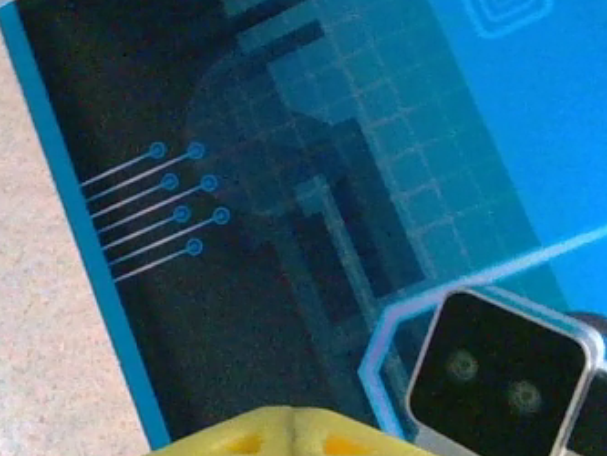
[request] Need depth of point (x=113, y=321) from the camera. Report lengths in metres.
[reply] 0.747
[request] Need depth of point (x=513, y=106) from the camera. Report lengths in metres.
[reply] 0.683
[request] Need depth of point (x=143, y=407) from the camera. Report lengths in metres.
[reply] 0.732
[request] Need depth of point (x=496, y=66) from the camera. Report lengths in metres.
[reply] 0.686
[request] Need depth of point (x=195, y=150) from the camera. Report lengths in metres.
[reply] 0.747
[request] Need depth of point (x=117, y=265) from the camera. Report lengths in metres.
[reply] 0.761
